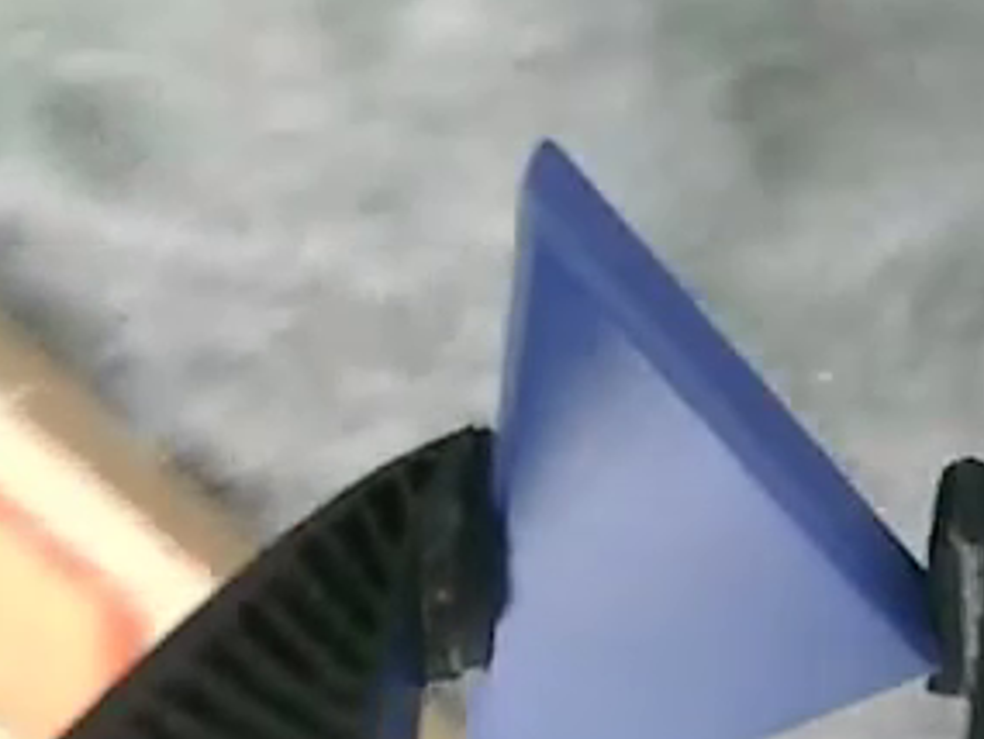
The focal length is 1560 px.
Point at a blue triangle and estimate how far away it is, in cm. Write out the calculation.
Position in the image: (709, 592)
Endpoints: (494, 497), (893, 537)
Apparent size = √((893 - 494)² + (537 - 497)²) = 401 px
Real size ≈ 3.0 cm
Depth = focal length · real size / apparent size = 1560 · 3.0 / 401 = 11.7 cm
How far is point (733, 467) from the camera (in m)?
0.112
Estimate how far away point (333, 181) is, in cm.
15.1
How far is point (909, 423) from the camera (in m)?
0.166
